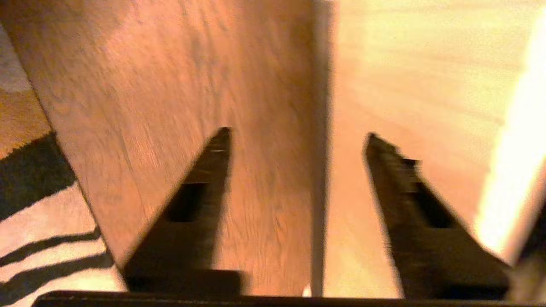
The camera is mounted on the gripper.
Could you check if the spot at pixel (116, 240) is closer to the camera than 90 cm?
yes
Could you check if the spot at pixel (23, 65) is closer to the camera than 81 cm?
yes
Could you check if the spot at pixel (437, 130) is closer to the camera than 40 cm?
yes
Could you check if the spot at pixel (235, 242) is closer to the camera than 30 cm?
no
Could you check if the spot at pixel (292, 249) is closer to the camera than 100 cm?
yes
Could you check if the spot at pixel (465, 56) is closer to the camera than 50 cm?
yes
